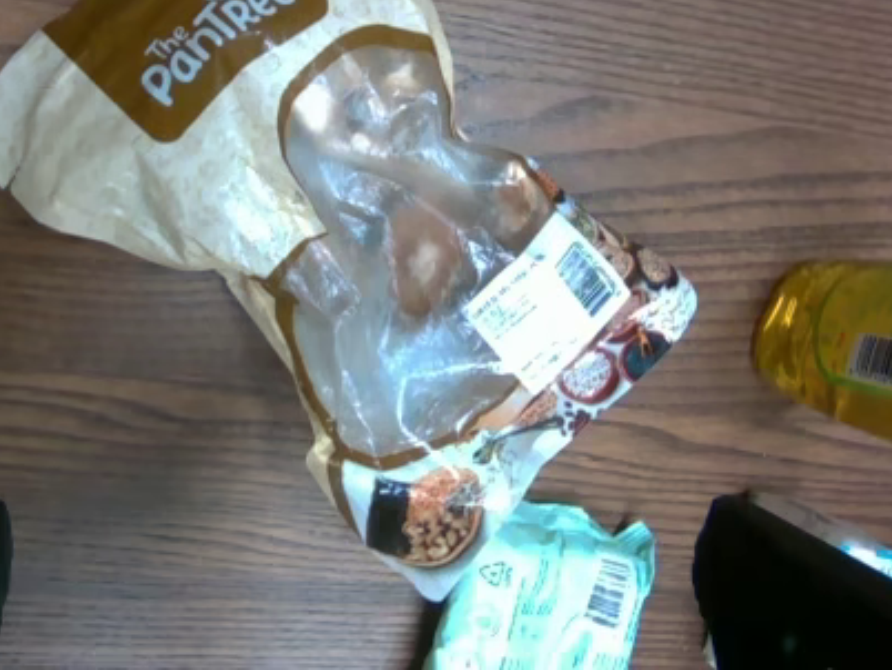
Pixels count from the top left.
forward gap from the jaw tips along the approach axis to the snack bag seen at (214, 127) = 5.0 inches
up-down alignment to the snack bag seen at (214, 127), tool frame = Up: 0.8 inches
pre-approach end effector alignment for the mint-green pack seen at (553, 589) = Right: 3.0 inches, down: 5.7 inches
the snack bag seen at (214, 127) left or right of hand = Left
